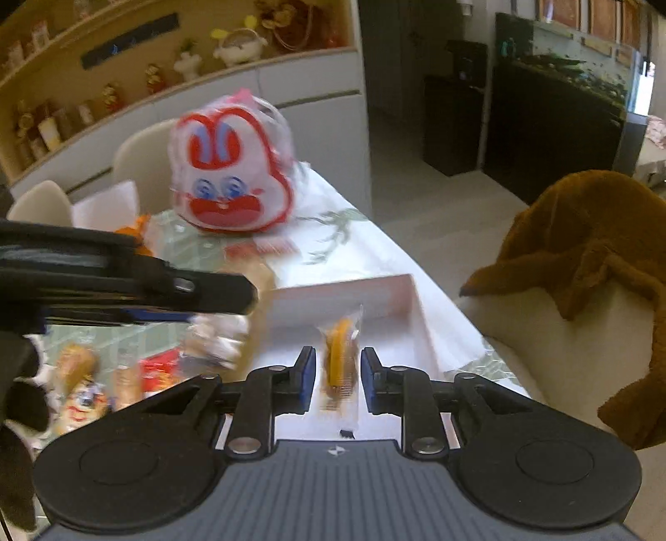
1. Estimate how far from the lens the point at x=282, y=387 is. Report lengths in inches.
About 3.5 inches.
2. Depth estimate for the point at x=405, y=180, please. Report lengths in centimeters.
The point at x=405, y=180 sits about 209.6 centimeters away.
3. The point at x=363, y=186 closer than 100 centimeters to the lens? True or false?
False.
